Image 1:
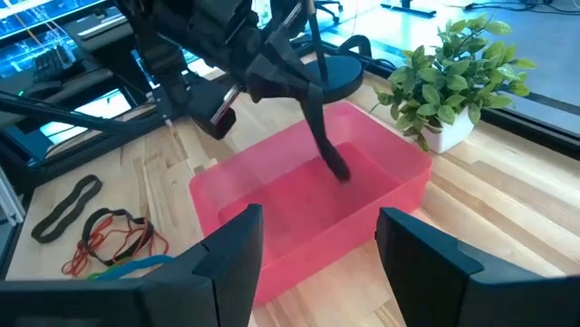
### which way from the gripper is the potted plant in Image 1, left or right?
right

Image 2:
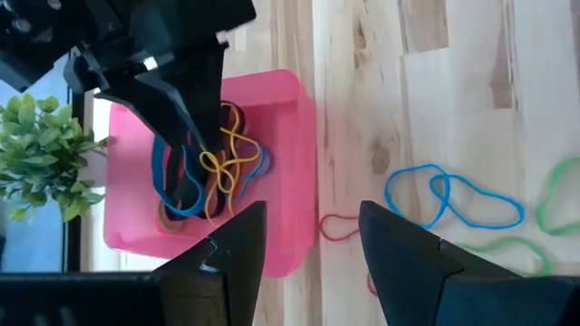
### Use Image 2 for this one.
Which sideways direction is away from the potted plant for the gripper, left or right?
right

